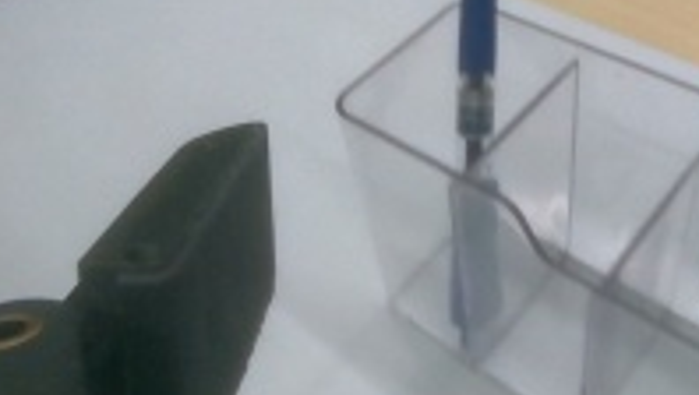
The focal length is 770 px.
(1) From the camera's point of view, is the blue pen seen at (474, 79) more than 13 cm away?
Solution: yes
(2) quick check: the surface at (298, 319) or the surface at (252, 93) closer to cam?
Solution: the surface at (298, 319)
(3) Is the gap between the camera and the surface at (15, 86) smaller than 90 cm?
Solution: yes
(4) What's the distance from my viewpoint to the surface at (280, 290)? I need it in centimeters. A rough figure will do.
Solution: roughly 30 cm
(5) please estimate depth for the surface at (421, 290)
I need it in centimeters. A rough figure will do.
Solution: roughly 26 cm
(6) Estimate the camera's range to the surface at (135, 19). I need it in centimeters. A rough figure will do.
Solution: roughly 44 cm
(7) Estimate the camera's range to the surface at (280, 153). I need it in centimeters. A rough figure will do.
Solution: roughly 35 cm
